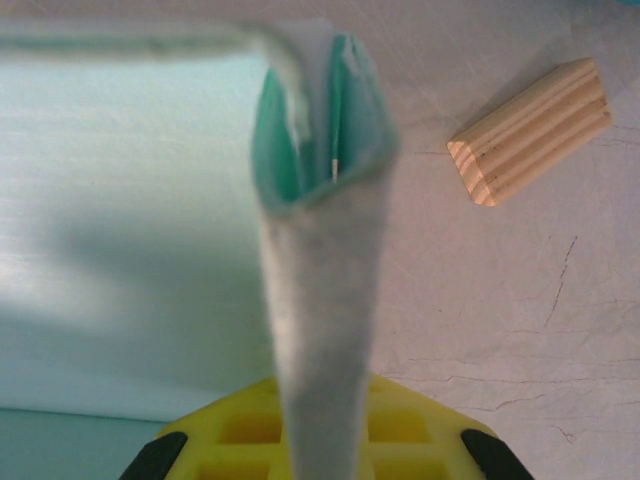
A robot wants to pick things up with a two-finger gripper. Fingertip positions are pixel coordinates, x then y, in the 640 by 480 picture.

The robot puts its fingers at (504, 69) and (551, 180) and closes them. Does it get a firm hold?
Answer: Yes

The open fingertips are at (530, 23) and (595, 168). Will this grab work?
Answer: Yes

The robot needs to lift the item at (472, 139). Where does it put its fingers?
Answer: [[497, 74], [542, 187]]

